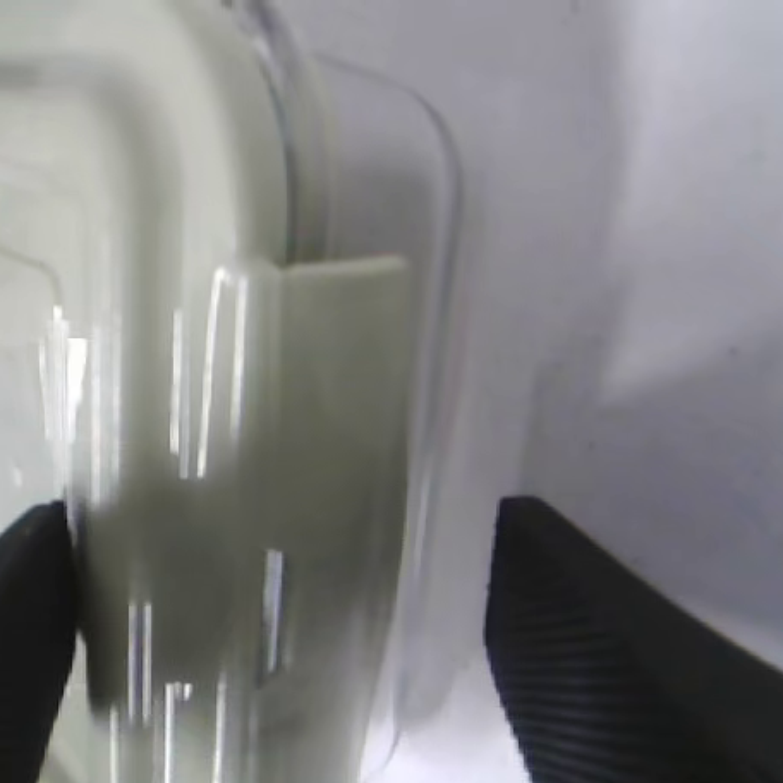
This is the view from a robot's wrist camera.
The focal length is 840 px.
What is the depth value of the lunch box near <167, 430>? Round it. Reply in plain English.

About 9 centimetres from the camera.

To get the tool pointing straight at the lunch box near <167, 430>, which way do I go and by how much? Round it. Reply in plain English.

Translate 1 centimetre to the left and 3 centimetres up.

